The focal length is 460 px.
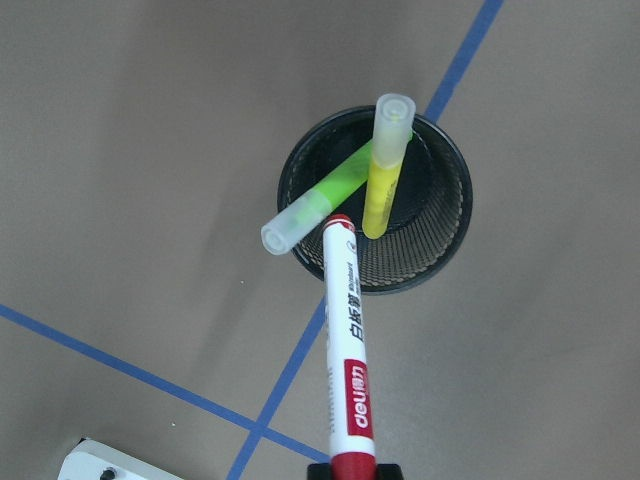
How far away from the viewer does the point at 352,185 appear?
0.239 m

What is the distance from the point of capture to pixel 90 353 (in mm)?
371

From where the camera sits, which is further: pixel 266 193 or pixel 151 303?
pixel 151 303

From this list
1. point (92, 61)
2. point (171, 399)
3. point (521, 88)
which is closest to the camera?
point (521, 88)

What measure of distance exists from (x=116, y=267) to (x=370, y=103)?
21.9 cm

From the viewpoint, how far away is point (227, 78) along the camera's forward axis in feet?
0.983

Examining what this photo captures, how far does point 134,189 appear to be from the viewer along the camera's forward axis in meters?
0.327

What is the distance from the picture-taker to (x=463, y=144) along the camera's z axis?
0.297 m

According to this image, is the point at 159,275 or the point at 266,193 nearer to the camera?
the point at 266,193

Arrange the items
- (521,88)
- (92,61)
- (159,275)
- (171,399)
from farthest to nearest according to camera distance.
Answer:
(171,399) → (159,275) → (92,61) → (521,88)

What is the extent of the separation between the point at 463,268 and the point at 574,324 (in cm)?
8.8

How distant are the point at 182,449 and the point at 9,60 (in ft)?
1.052

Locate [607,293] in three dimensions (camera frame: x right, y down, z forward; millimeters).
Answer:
(196, 35, 316)

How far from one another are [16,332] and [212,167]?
21.8 centimetres

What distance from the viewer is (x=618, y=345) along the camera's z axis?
0.325 meters

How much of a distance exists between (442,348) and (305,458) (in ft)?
0.485

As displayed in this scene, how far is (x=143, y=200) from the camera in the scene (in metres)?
0.329

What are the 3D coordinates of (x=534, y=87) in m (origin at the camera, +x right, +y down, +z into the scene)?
(0.131, -0.094, 0.283)

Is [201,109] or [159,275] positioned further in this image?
[159,275]

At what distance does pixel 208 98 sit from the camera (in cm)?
30.4

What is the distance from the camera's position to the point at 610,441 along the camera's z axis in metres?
0.347

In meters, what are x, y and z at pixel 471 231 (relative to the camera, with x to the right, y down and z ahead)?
(0.102, -0.007, 0.313)
